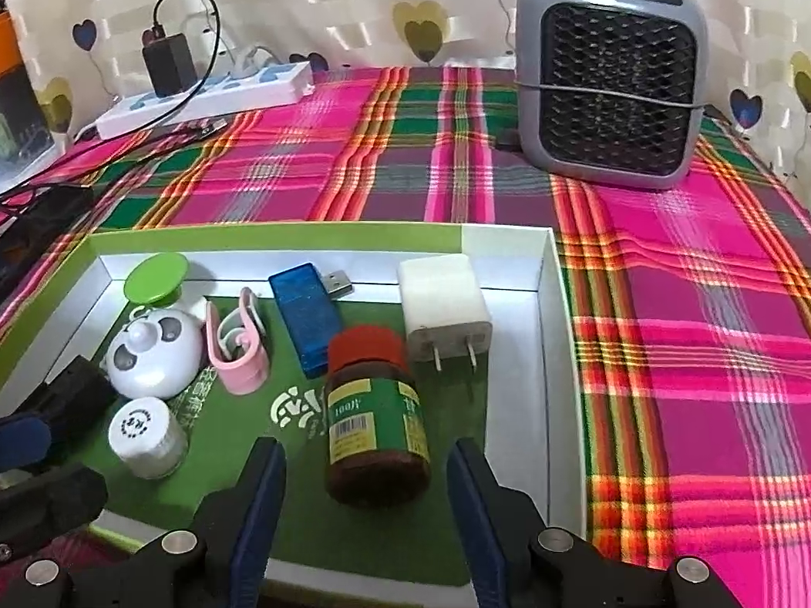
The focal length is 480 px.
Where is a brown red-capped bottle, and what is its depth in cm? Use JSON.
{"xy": [375, 411], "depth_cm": 13.5}
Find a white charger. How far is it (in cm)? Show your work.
Location: (440, 308)
Opposite edges: (403, 317), (487, 306)
Size in pixels = √((487 - 403)² + (317 - 306)²) = 85 px
Real size ≈ 3.2 cm
Depth = focal length · real size / size in pixels = 480 · 3.2 / 85 = 18.1 cm
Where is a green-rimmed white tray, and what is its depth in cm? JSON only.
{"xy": [559, 398], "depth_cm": 14.6}
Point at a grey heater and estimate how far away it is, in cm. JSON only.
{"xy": [607, 85], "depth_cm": 21.3}
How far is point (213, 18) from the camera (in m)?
0.453
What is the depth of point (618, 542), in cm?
12.4
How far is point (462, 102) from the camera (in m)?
0.379
